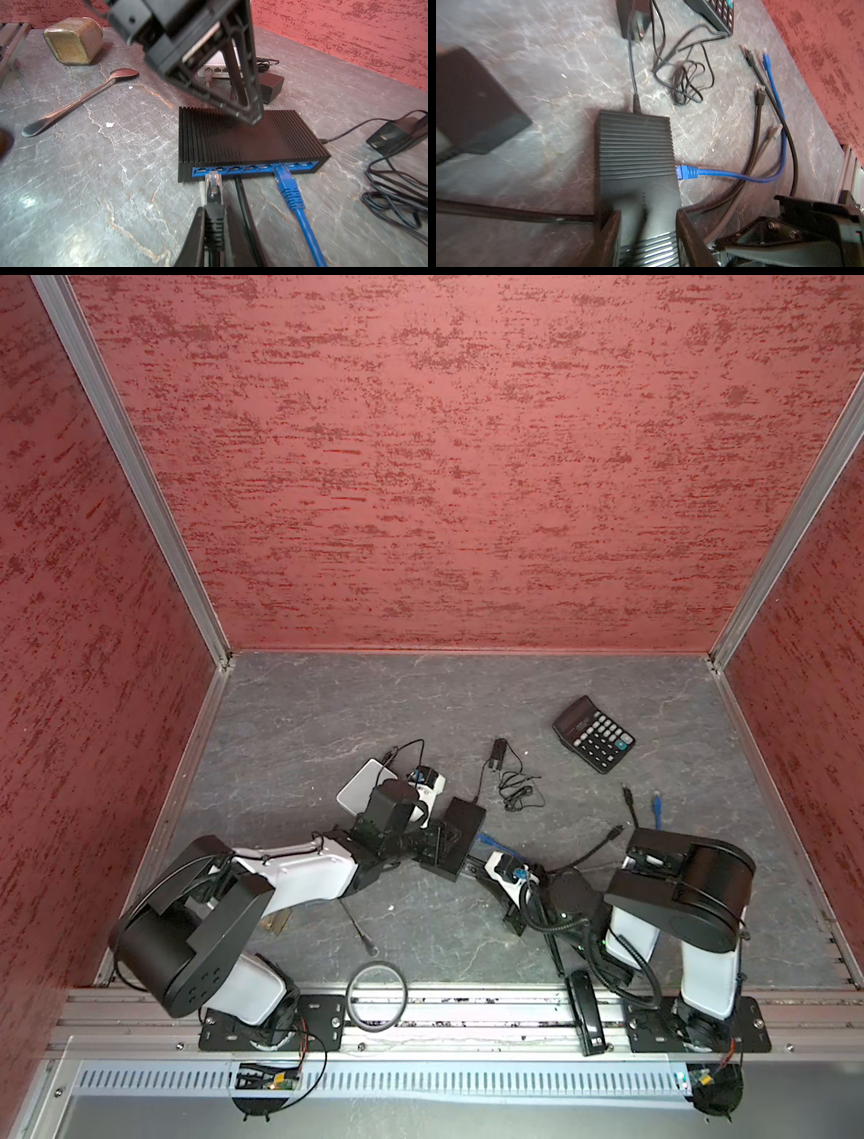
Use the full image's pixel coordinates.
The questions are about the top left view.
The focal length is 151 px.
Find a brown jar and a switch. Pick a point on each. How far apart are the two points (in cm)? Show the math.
Brown jar: pixel (73, 42), depth: about 24.0 cm
Switch: pixel (243, 138), depth: about 14.1 cm
Offset in the image plane: about 28.7 cm
Depth offset = 24.0 - 14.1 = 9.9 cm
Straight-line distance = sqrt(offset in the image plane^2 + depth offset^2) = sqrt(28.7^2 + 9.9^2) = 30.4 cm
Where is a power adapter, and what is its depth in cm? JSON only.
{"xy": [389, 136], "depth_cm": 17.4}
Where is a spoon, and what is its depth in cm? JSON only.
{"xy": [79, 101], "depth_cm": 19.1}
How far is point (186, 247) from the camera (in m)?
0.063
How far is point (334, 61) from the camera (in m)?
0.418
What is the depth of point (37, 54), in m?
0.278
